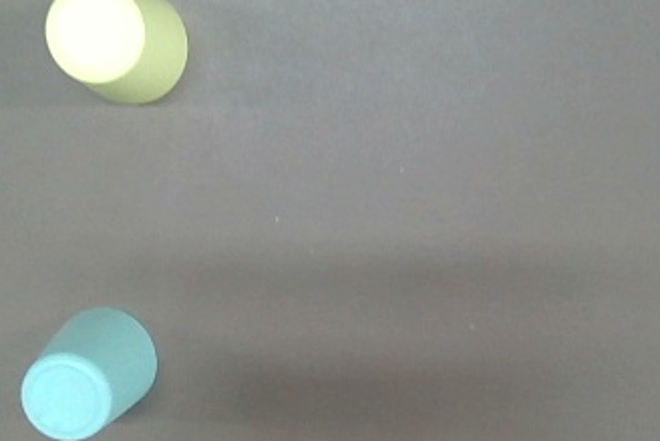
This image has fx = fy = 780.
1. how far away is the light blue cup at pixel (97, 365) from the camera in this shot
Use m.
Depth: 0.473 m.
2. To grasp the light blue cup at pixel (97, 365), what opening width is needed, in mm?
About 65 mm across.
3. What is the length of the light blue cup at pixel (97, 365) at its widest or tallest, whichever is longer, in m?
Probably 0.097 m.
